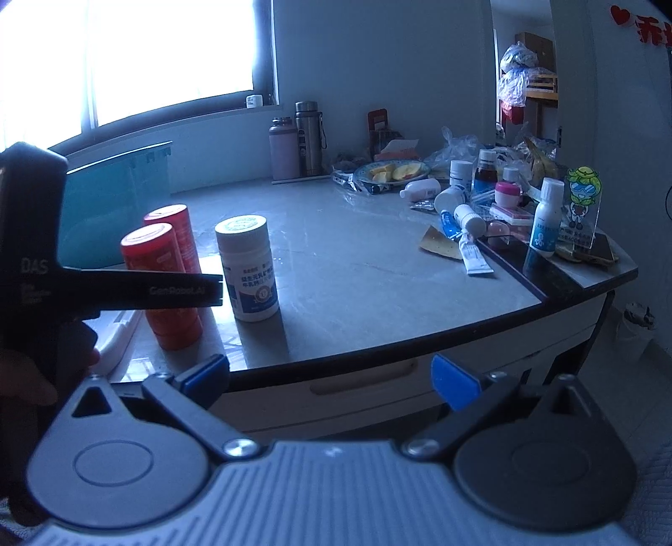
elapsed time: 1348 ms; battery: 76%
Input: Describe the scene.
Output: A gripper is in front of a pale, glossy countertop in a dim, bluish room with a bright window. Red canisters and a white bottle stand on the left, while bottles, tubes and other small items clutter the right. Two flasks and a plate of food sit towards the back.
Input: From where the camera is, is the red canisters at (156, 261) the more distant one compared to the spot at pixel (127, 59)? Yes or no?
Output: no
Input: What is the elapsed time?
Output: 1348 ms
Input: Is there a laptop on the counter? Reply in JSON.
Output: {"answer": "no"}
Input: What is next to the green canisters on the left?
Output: The canisters are red, not green, and a white bottle with a blue label stands next to them.
